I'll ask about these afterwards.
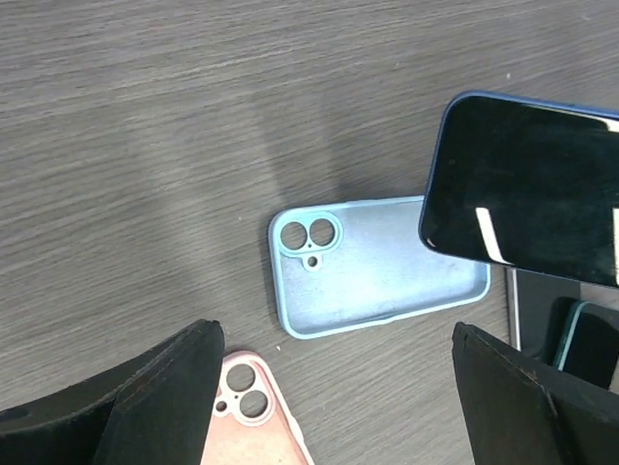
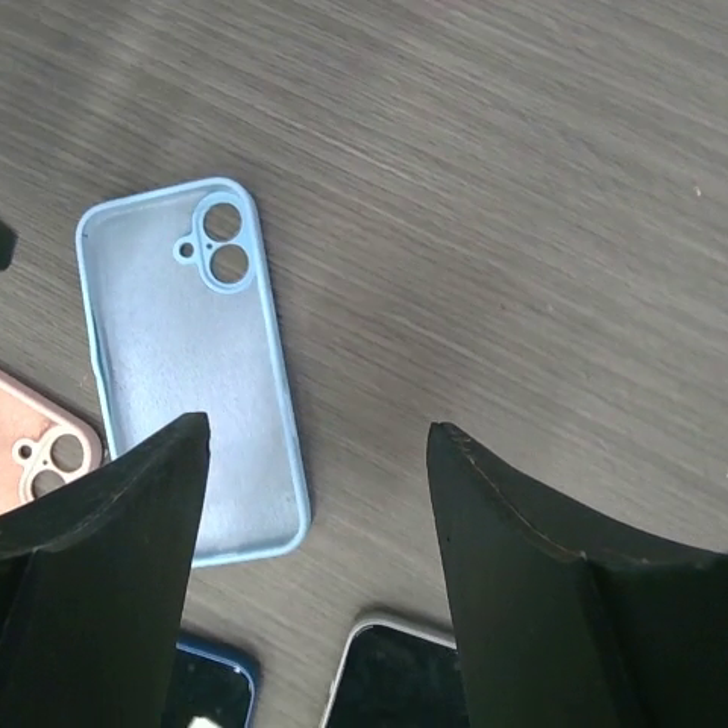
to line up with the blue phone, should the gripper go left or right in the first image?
right
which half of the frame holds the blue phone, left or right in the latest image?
left
